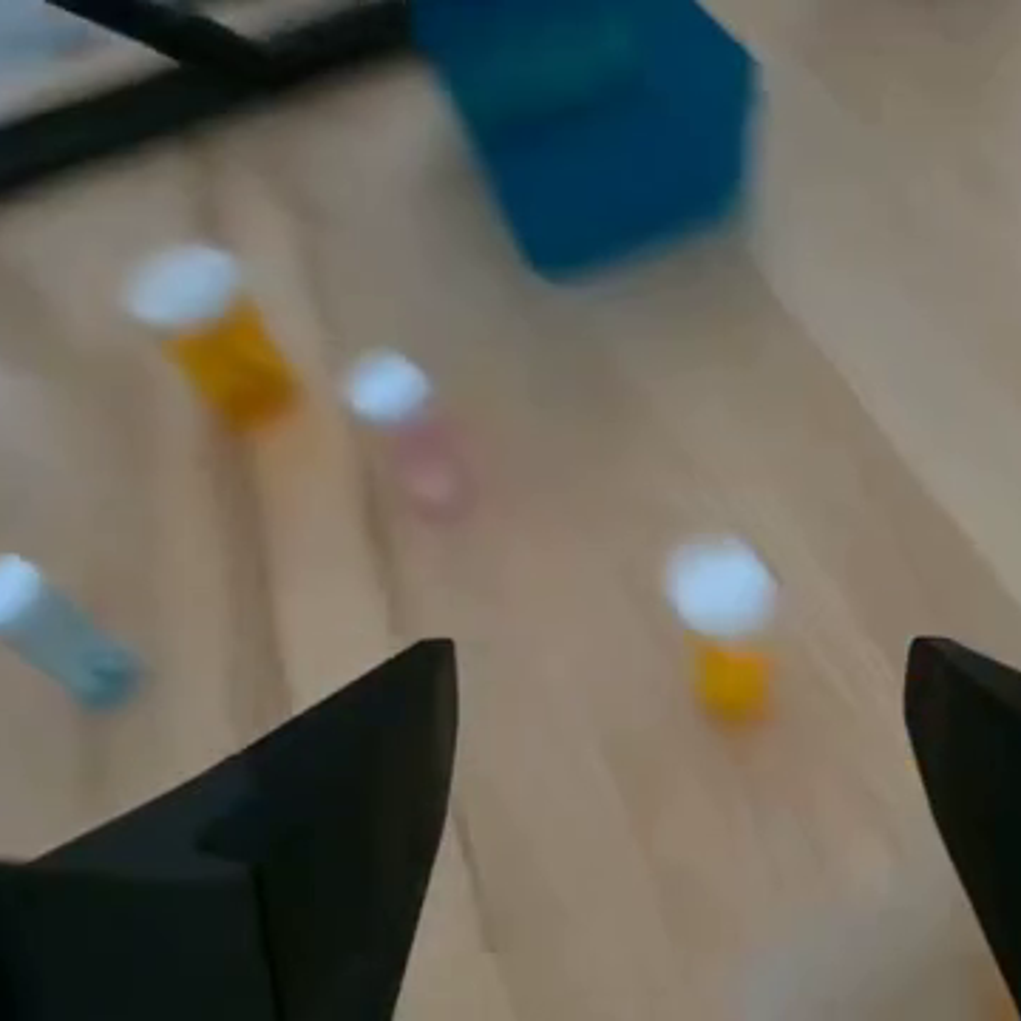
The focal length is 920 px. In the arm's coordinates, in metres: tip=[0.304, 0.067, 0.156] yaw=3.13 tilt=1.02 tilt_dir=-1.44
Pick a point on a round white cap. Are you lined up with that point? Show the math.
Round white cap: at (389, 384)
Spot straight below the gripper: (768, 961)
Gap right in the image ~ -0.106 m
Gap up in the image ~ 0.174 m
Image right, in the arm's axes = (cos(yaw), sin(yaw)) = (cos(3.13), sin(3.13)) = (-1.000, 0.012)
Image up, in the arm's axes = (-sin(yaw), cos(yaw)) = (-0.012, -1.000)
Move = gap right * image right + gap up * image up = -0.106 * (-1.000, 0.012) + 0.174 * (-0.012, -1.000) = (0.104, -0.175) m
New position = tip + move = (0.304, 0.067) + (0.104, -0.175) = (0.408, -0.108) m
Length of the move = sqrt(0.104**2 + (-0.175)**2) = 0.204 m
Lined up (within 0.02 m)? 0.204 >= 0.02, so no
